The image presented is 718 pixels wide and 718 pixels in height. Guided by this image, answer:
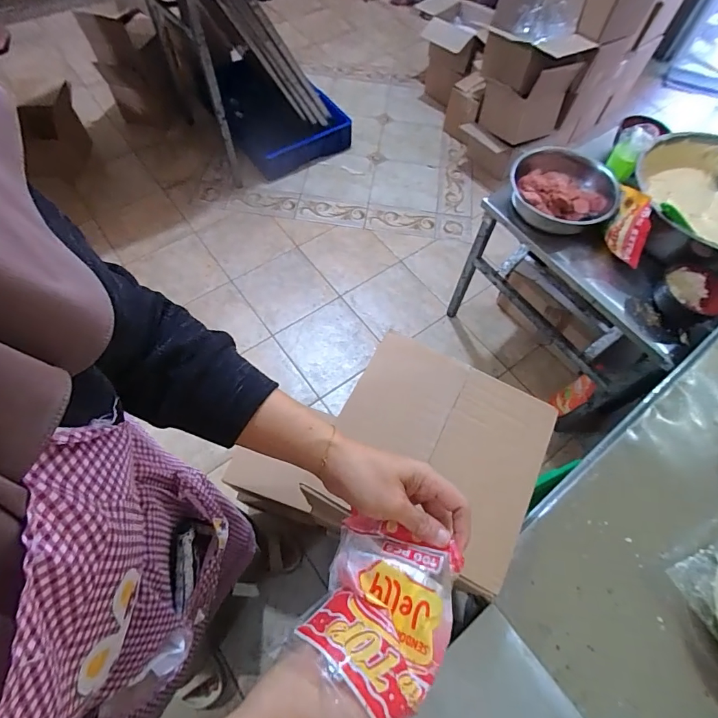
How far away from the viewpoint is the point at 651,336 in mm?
944

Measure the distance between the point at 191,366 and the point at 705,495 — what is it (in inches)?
29.51

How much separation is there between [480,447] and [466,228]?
1550 mm

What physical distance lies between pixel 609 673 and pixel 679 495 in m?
0.277

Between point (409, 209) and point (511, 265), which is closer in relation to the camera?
point (511, 265)

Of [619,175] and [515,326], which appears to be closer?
[619,175]

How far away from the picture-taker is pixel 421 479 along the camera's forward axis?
338 mm

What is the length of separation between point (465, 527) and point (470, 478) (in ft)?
0.427

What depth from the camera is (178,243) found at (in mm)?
1700

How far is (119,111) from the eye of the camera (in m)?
2.136

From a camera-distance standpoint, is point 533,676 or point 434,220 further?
point 434,220

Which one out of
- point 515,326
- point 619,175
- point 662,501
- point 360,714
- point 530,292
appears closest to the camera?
point 360,714

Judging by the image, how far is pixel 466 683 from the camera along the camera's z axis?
0.458 m

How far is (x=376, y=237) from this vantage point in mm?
1789

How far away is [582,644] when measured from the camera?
519 millimetres

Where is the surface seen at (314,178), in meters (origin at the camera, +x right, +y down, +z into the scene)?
(-0.206, -0.827, 1.913)

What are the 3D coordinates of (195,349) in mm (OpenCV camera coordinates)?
(-133, -8, 340)

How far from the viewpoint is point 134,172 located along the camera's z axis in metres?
2.032

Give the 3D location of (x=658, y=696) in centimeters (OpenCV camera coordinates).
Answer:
(35.9, 40.4, 49.9)

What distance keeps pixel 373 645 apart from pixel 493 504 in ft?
0.717

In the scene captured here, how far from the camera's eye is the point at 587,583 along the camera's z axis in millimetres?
556

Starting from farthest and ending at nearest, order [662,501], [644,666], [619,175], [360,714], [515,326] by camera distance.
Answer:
[515,326] > [619,175] > [662,501] > [644,666] > [360,714]

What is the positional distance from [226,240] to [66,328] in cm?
170.2
